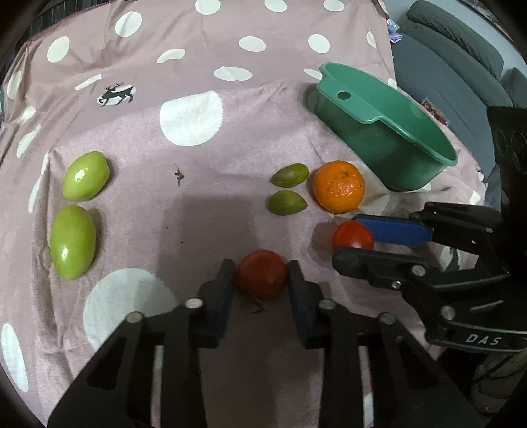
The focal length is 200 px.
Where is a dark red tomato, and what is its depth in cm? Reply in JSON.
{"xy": [262, 271], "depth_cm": 10.5}
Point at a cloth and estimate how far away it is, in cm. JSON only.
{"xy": [154, 85], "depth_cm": 23.3}
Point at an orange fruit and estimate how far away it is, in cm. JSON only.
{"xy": [337, 181], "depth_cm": 14.2}
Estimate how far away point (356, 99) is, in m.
0.137
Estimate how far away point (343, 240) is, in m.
0.112
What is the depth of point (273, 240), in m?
0.143
